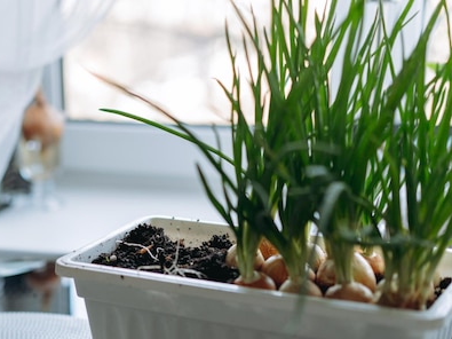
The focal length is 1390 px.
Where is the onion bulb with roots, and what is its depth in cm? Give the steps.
Location: (356, 272)
Endpoints: (317, 273), (373, 273)
Span in the image = 373 − 317 = 56 px
Physical span ≈ 5.2 cm
Distance = focal length × physical span / span in the image = 1390 × 5.2 / 56 = 129.1 cm
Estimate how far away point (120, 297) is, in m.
1.331
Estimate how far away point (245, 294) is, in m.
1.258
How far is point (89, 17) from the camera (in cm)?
203.6
